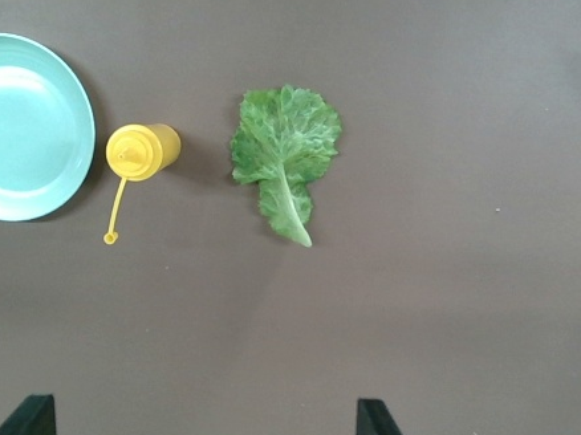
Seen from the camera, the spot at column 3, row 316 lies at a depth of 590 millimeters.
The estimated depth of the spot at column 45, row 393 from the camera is 612 millimeters.
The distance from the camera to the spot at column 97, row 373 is 611 millimeters.
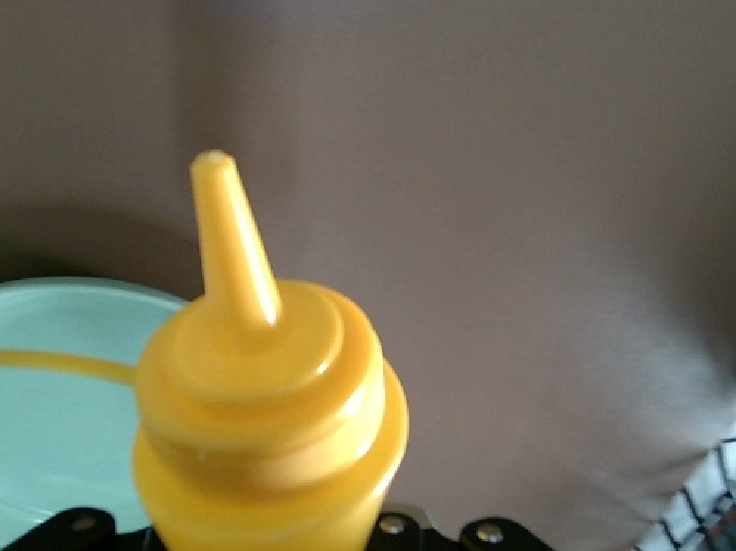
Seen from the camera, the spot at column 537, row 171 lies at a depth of 270 millimeters.
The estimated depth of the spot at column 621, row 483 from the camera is 438 millimeters.
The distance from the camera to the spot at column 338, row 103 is 233 millimeters.
